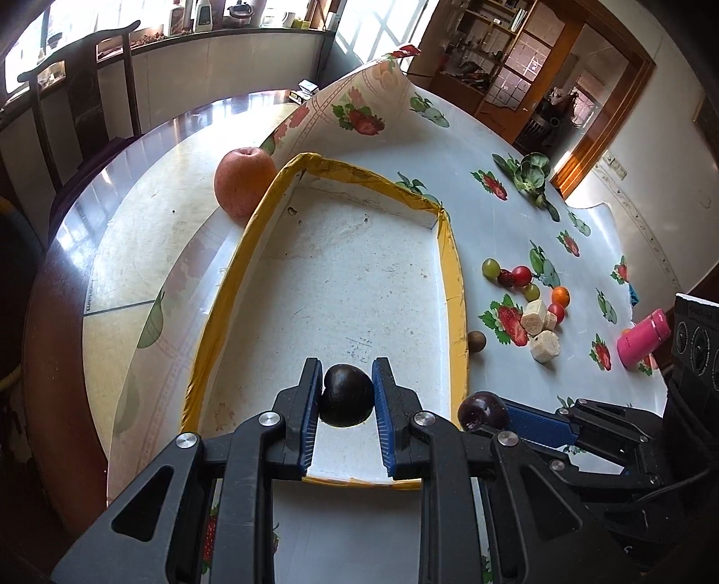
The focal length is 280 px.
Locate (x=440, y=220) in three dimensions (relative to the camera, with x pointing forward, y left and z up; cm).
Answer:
(30.3, -11.0, 8.7)

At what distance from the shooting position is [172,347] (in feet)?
0.569

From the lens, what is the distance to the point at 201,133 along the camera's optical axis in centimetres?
38.9

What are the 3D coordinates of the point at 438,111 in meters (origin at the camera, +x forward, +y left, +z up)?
(0.449, -0.187, 0.373)

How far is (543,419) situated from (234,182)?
0.298 metres

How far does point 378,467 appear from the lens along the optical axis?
17.2 centimetres

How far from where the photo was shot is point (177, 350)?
177 mm

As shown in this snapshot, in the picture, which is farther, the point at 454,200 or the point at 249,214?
the point at 454,200

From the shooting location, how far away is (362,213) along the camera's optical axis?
31.0 centimetres

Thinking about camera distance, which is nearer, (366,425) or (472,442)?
(472,442)

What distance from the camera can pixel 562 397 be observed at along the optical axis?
25.2 centimetres

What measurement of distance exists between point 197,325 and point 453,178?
400mm

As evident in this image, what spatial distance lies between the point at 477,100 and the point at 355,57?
3.328ft

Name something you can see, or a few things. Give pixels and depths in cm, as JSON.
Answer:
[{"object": "apple", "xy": [244, 181], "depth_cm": 23.1}, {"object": "yellow-edged tray", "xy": [454, 288], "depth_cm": 25.1}]

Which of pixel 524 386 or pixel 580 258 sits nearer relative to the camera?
pixel 524 386

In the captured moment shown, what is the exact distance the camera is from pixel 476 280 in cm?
31.4

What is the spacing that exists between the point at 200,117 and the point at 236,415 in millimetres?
560

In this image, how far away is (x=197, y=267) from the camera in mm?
219
